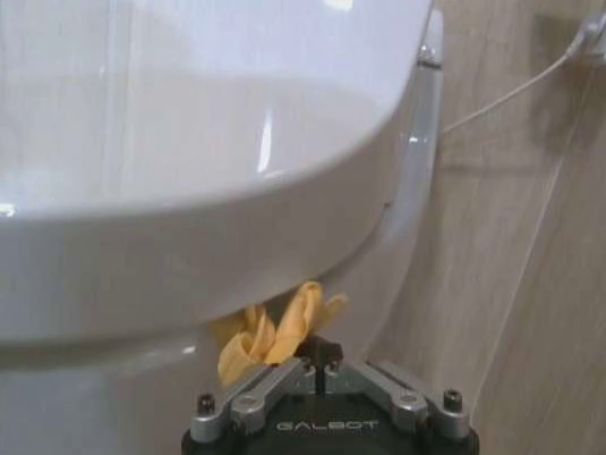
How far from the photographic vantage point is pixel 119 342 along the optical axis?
149mm

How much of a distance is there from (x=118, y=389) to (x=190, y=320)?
0.04 m

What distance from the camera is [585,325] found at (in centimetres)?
49.8

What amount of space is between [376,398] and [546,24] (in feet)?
2.26

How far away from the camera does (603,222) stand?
51.0 cm

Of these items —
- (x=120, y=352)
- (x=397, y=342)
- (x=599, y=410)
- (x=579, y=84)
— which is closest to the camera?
(x=120, y=352)

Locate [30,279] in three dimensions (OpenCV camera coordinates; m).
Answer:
(-0.095, 0.014, 0.126)

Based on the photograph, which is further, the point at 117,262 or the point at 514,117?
the point at 514,117

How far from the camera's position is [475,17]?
0.66 metres

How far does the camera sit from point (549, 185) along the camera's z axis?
2.106ft

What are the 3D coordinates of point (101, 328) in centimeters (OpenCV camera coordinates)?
(-7.8, 2.9, 14.0)

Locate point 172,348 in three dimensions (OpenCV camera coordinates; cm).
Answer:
(-5.7, 4.0, 16.0)

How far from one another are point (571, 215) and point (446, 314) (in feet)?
0.79

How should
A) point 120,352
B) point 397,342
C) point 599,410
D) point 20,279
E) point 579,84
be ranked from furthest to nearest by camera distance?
point 397,342 > point 579,84 > point 599,410 > point 120,352 > point 20,279

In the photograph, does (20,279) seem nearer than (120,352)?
Yes

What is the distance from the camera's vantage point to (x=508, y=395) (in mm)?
671

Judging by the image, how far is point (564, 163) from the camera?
0.64m

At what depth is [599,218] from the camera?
1.714 feet

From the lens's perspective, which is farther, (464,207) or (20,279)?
(464,207)

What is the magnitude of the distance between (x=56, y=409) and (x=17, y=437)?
1.9cm

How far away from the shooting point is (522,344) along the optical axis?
2.176 ft

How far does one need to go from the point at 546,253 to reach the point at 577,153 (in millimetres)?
136

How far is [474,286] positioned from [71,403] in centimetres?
68.5
